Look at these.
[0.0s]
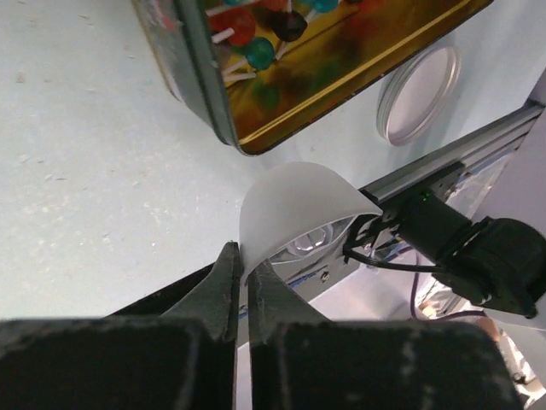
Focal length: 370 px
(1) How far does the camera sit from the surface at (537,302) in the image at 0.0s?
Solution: 34.5 centimetres
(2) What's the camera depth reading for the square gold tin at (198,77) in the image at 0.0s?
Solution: 12.1 centimetres
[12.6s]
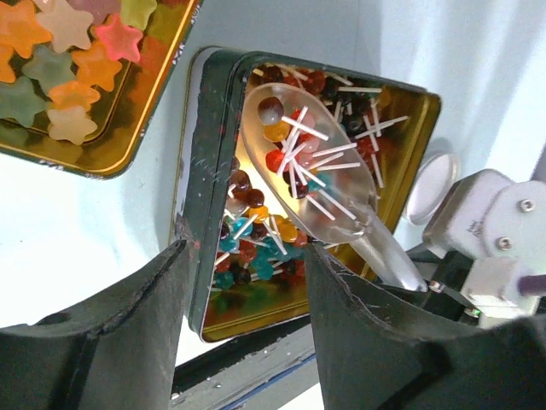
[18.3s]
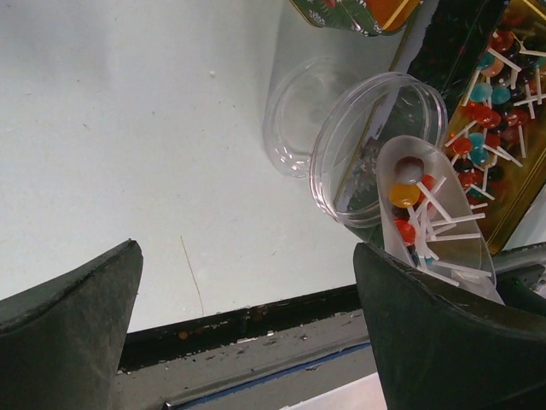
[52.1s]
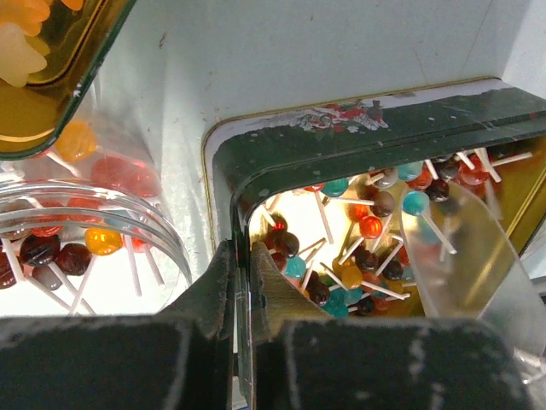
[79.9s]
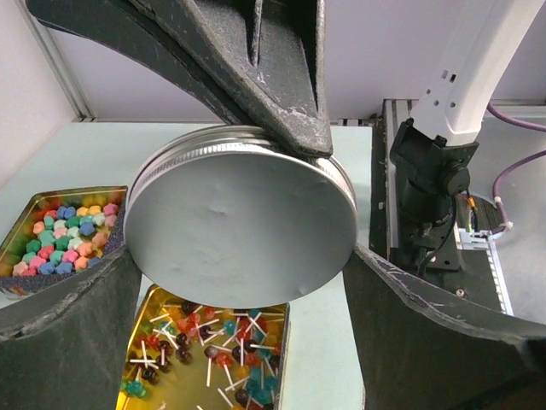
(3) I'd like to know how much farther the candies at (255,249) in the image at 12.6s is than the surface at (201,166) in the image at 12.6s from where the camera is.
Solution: 7.7 centimetres
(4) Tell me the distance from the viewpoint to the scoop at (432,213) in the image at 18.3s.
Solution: 18.5 centimetres
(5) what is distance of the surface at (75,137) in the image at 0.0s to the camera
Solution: 15.1 centimetres
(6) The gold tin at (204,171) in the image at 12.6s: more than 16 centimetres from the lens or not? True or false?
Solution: true
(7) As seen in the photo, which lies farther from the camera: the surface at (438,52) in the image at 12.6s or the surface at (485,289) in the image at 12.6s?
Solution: the surface at (438,52) in the image at 12.6s
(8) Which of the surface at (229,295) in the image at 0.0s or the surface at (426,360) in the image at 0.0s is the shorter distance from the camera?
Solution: the surface at (426,360) in the image at 0.0s
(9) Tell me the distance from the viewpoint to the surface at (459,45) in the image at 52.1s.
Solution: 18.2 centimetres
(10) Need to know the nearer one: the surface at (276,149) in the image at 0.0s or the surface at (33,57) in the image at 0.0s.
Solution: the surface at (33,57) in the image at 0.0s
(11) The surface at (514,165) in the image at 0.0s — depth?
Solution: 64.0 centimetres
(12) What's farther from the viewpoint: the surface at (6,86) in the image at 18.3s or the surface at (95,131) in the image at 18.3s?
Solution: the surface at (95,131) in the image at 18.3s
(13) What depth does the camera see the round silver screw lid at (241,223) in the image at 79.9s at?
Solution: 11.8 centimetres
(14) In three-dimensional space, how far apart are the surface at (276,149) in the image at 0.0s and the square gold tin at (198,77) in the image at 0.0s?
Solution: 12.4 centimetres
